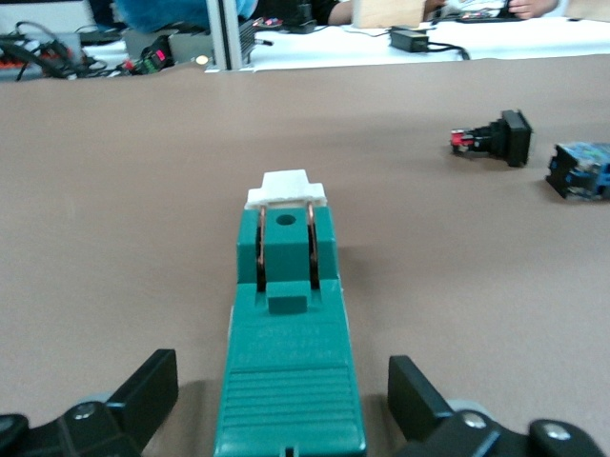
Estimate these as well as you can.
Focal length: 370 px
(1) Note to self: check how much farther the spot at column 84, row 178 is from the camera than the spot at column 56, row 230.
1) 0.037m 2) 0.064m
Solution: 2) 0.064m
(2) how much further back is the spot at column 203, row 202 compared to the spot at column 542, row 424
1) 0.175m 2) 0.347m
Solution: 1) 0.175m
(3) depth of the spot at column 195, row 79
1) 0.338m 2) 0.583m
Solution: 2) 0.583m
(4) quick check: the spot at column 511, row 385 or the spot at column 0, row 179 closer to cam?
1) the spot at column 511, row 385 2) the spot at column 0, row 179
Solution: 1) the spot at column 511, row 385
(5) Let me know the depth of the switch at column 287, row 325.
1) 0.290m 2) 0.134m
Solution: 2) 0.134m
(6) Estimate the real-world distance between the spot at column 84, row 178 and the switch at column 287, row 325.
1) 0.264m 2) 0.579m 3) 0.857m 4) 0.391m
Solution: 1) 0.264m
